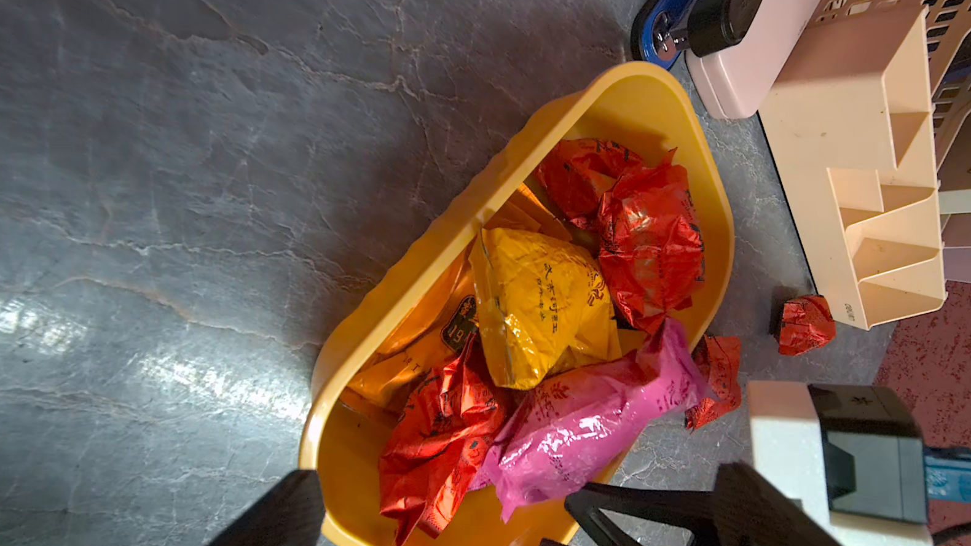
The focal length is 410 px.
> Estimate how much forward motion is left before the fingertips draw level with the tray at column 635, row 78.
about 5.8 inches
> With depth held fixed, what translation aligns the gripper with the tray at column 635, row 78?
right: 2.2 inches, up: 2.7 inches
